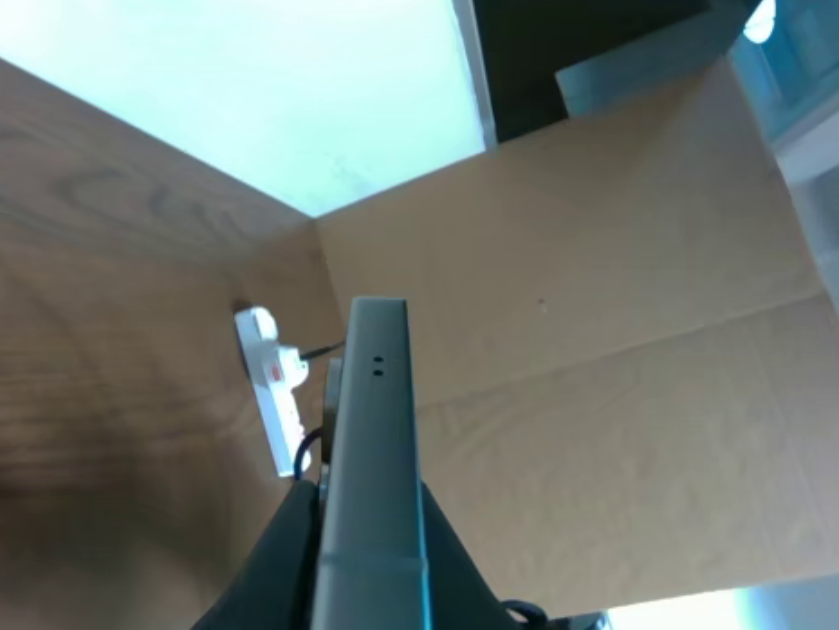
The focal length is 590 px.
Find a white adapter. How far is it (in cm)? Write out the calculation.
Pixel: (278, 369)
Opposite edges: (260, 307), (299, 442)
Apparent size = √((299 − 260)² + (442 − 307)²) = 141 px
Real size ≈ 17.5 cm
Distance from the camera = focal length × real size / apparent size = 590 × 17.5 / 141 = 73.2 cm
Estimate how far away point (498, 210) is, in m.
1.036
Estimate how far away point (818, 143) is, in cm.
227.3
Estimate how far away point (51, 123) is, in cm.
50.9
